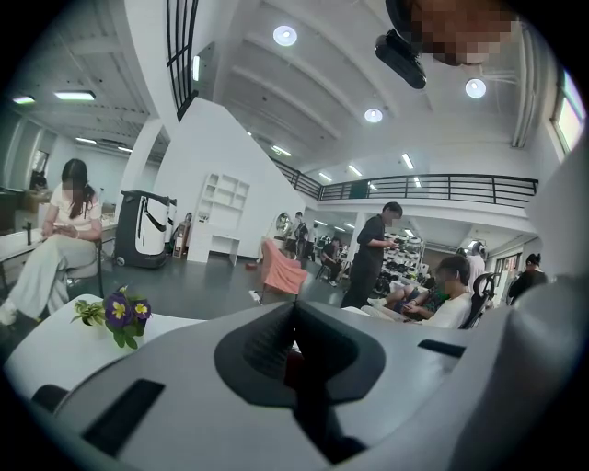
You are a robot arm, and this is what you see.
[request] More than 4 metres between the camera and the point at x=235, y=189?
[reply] no
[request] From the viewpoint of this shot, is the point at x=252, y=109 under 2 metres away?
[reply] no
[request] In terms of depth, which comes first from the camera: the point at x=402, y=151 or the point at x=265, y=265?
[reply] point at x=265, y=265
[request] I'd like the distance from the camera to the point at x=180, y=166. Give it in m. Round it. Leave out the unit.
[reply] 2.4
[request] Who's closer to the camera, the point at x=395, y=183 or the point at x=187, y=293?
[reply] point at x=187, y=293
